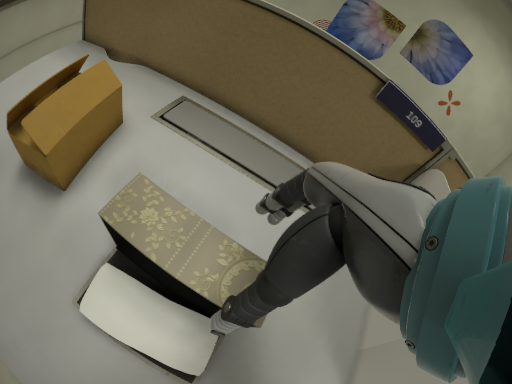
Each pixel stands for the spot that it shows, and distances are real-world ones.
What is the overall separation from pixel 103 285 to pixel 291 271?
0.847ft

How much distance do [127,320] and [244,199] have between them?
0.282 metres

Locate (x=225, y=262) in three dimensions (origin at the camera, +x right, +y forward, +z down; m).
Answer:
(-0.031, 0.211, 0.072)

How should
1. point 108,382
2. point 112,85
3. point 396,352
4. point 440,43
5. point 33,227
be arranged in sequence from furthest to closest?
point 440,43, point 112,85, point 396,352, point 33,227, point 108,382

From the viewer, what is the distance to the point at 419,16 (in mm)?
1111

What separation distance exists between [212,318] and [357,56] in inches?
18.03

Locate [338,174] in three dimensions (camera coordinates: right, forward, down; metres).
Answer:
(0.040, 0.099, -0.008)

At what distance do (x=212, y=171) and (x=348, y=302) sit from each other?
1.223ft

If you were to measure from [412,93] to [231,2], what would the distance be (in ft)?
7.414

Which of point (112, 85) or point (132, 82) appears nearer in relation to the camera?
point (112, 85)

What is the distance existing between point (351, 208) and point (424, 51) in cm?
246.3

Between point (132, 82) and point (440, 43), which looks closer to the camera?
point (132, 82)

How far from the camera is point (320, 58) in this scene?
365 mm

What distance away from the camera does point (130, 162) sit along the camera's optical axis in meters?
0.343

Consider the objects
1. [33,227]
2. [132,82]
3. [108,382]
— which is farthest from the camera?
[132,82]

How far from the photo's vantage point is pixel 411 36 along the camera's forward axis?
129.6cm

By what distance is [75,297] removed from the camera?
0.642 ft

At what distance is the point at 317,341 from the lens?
0.298 metres

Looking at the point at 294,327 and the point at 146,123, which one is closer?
the point at 294,327

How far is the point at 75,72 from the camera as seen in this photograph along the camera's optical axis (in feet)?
0.889

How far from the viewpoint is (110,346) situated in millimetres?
186

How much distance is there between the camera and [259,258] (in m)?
0.228

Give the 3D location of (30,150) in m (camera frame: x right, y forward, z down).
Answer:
(-0.333, 0.189, -0.061)
